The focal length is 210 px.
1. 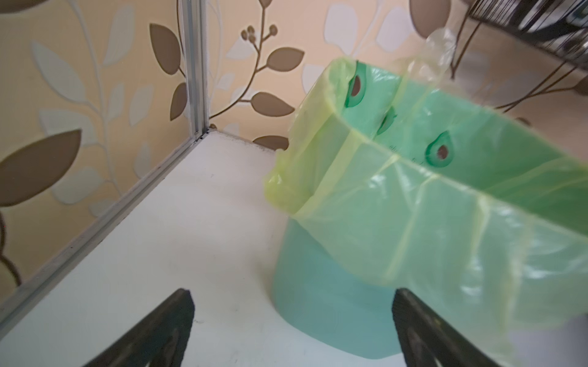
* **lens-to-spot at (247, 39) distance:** 434 mm
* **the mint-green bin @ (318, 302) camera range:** 210 mm
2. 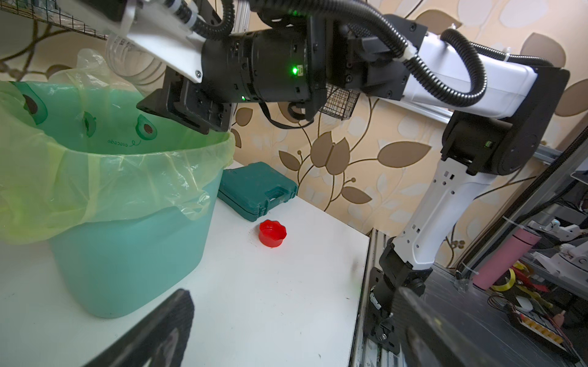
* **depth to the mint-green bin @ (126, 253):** 246 mm
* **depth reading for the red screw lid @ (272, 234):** 545 mm
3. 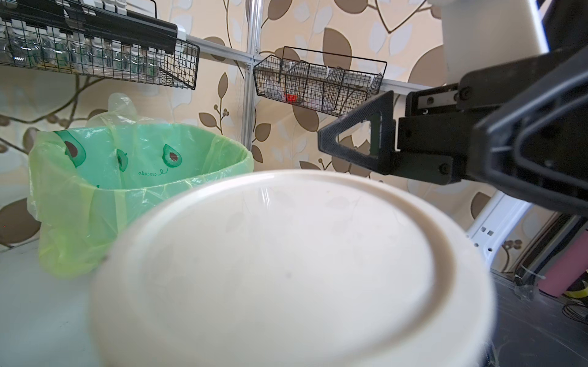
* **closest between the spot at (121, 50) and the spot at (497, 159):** the spot at (497, 159)
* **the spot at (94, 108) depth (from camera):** 462 mm
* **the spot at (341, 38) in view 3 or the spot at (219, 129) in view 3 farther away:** the spot at (219, 129) in view 3
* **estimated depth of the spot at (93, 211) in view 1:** 313 mm
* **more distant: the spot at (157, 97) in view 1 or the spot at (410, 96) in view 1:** the spot at (157, 97) in view 1
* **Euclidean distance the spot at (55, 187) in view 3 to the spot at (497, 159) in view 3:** 325 mm
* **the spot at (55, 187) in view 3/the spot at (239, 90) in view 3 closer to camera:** the spot at (55, 187) in view 3
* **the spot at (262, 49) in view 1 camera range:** 441 mm
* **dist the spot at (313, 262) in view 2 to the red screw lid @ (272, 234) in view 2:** 125 mm
